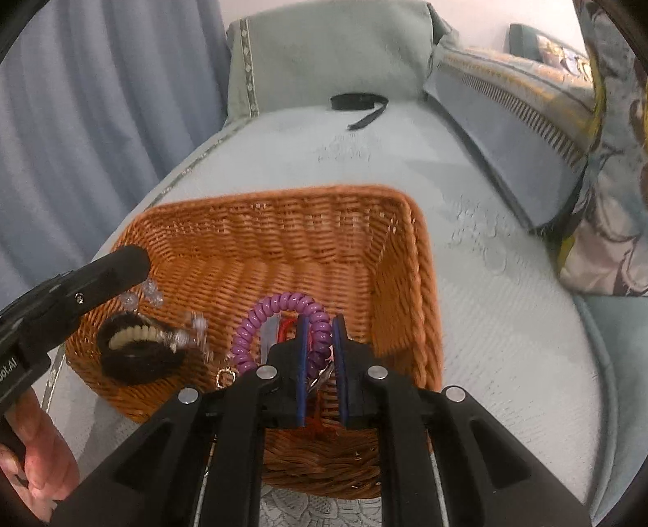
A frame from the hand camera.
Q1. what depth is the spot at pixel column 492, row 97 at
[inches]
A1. Looking through the camera, the spot at pixel column 492, row 97 is about 12.6 inches away.

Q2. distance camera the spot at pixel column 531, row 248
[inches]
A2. The scene depth at the spot at pixel column 531, row 248 is 9.0 inches.

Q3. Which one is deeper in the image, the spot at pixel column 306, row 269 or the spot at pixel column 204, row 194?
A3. Seen from the camera, of the spot at pixel column 204, row 194 and the spot at pixel column 306, row 269 the further one is the spot at pixel column 204, row 194.

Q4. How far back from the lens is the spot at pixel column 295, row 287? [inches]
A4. Relative to the camera, the spot at pixel column 295, row 287 sits at a depth of 8.0 inches.

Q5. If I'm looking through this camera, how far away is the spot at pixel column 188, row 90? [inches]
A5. The spot at pixel column 188, row 90 has a depth from the camera of 25.8 inches.

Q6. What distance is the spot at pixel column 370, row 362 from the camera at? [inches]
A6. The scene depth at the spot at pixel column 370, row 362 is 3.4 inches.

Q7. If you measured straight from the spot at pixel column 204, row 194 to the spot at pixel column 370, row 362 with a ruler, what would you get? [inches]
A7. Straight-line distance, the spot at pixel column 204, row 194 to the spot at pixel column 370, row 362: 15.5 inches.

